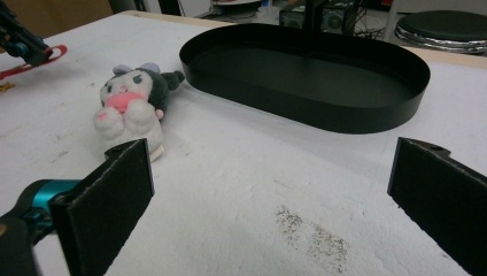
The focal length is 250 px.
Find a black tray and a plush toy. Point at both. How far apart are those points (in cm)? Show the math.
Black tray: pixel (340, 83), depth: about 29.0 cm
Plush toy: pixel (134, 93), depth: about 21.6 cm
Difference across the image: about 20.9 cm
Depth difference = 29.0 - 21.6 = 7.4 cm
Distance = sqrt(difference across the image^2 + depth difference^2) = sqrt(20.9^2 + 7.4^2) = 22.2 cm
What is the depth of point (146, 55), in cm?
40.9
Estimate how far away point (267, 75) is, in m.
0.321
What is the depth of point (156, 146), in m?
0.219
